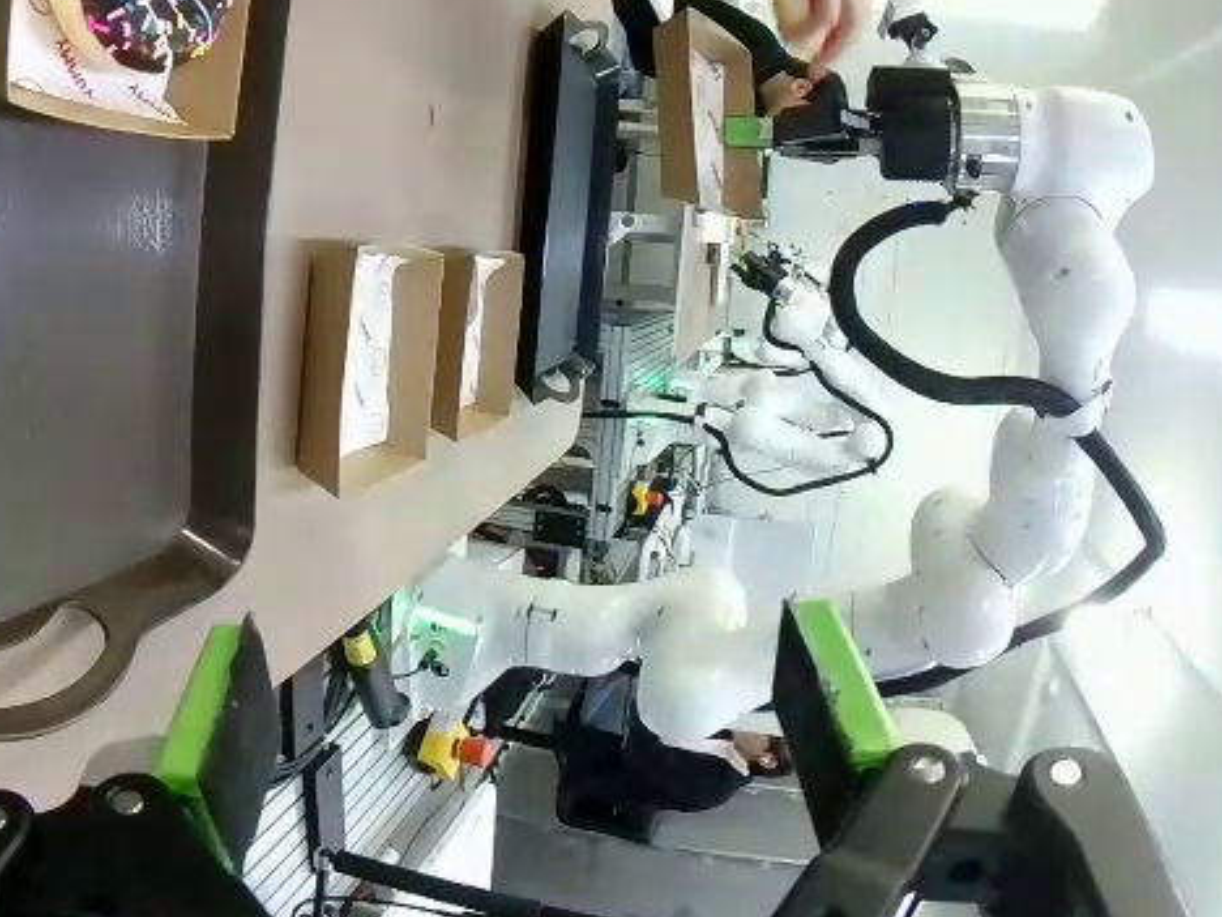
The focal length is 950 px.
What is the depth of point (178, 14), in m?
0.315
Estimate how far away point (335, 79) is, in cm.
52.4
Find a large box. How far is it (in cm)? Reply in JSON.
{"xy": [708, 90], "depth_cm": 64.1}
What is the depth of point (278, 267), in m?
0.490
